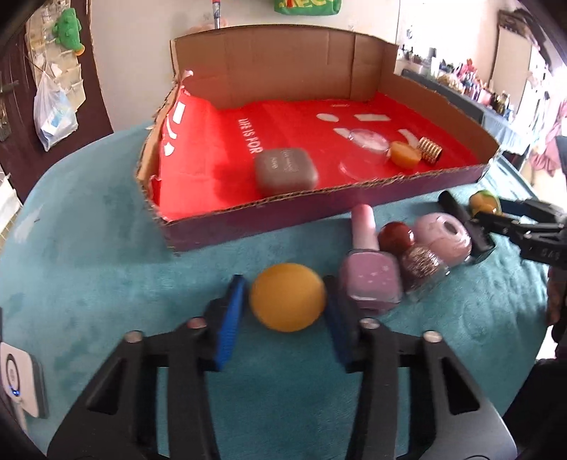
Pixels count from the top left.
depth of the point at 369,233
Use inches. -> roughly 5.2 inches
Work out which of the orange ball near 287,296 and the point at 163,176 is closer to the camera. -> the orange ball near 287,296
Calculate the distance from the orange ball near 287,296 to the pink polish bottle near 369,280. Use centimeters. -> roughly 4.5 centimeters
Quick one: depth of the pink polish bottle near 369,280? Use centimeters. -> roughly 10.8 centimeters
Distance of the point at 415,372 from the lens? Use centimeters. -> roughly 5.6 centimeters
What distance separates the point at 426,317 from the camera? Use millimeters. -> roughly 107 millimeters
